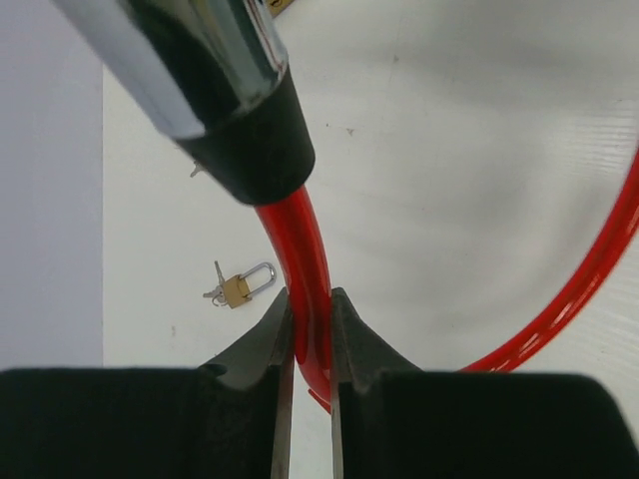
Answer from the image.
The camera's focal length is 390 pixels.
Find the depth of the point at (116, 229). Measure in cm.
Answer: 57.4
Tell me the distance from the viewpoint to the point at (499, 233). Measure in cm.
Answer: 24.9
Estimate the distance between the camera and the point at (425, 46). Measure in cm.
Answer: 26.2
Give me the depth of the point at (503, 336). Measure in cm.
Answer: 25.6
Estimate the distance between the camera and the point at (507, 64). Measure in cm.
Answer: 23.3
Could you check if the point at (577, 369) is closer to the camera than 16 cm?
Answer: no
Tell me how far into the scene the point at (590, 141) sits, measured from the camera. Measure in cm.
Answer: 21.4
